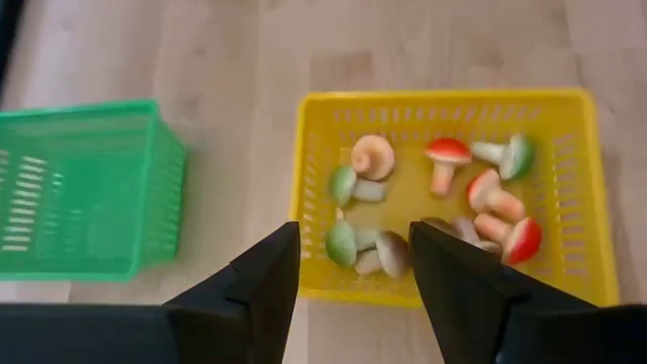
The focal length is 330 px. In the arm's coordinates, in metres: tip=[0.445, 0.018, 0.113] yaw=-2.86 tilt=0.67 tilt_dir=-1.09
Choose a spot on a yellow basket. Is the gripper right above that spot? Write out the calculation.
Yellow basket: at (444, 99)
Going straight down, the gripper lands at: (367, 262)
Offset right in the picture ~ 0.046 m
Offset up in the picture ~ 0.083 m
Picture right, in the arm's axes = (cos(yaw), sin(yaw)) = (cos(-2.86), sin(-2.86)) = (-0.961, -0.278)
Picture up, in the arm's axes = (-sin(yaw), cos(yaw)) = (0.278, -0.961)
Move = offset right * picture right + offset up * picture up = 0.046 * (-0.961, -0.278) + 0.083 * (0.278, -0.961) = (-0.021, -0.093) m
Goal = tip + move = (0.445, 0.018) + (-0.021, -0.093) = (0.424, -0.075) m
Distance to move = sqrt((-0.021)**2 + (-0.093)**2) = 0.095 m
Lined up (within 0.02 m)? 0.095 >= 0.02, so no
